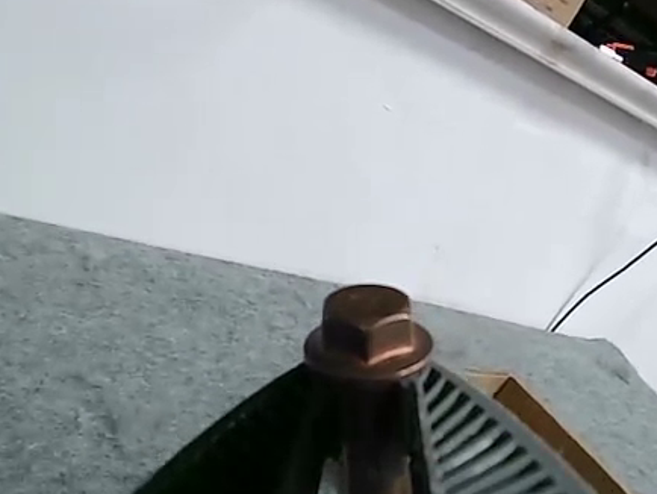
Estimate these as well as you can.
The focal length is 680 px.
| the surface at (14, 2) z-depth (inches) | 16.0 |
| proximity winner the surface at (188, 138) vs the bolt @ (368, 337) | bolt @ (368, 337) |
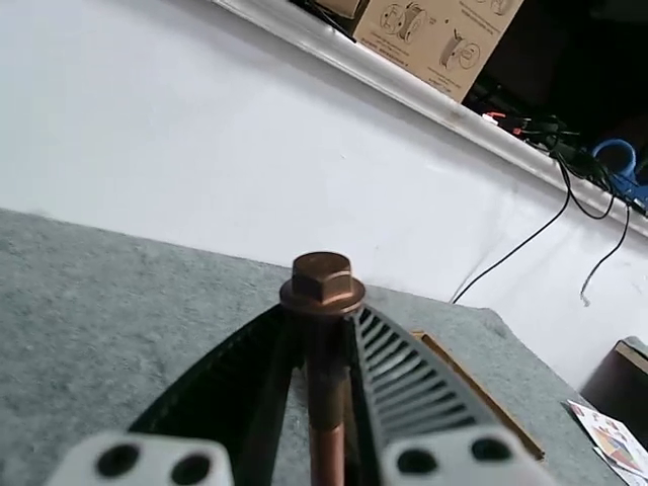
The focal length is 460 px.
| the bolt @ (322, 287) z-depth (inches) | 4.5 |
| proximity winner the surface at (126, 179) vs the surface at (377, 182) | surface at (126, 179) |
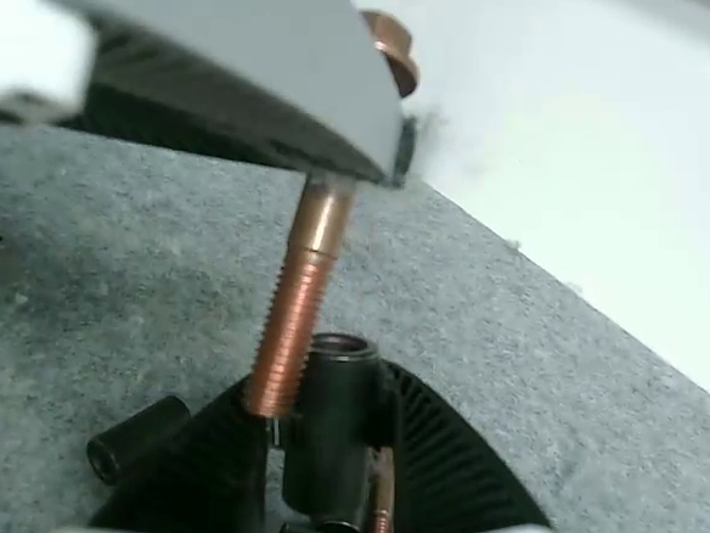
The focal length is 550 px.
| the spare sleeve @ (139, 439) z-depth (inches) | 7.8 |
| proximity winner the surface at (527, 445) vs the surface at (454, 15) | surface at (527, 445) |
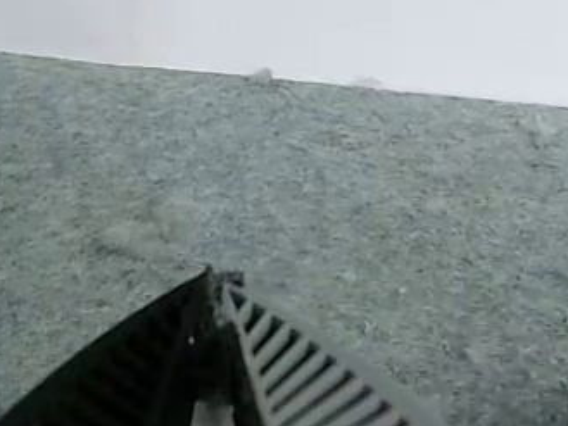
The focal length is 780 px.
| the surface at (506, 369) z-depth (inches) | 11.4 |
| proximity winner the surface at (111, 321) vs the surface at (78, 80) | surface at (111, 321) |
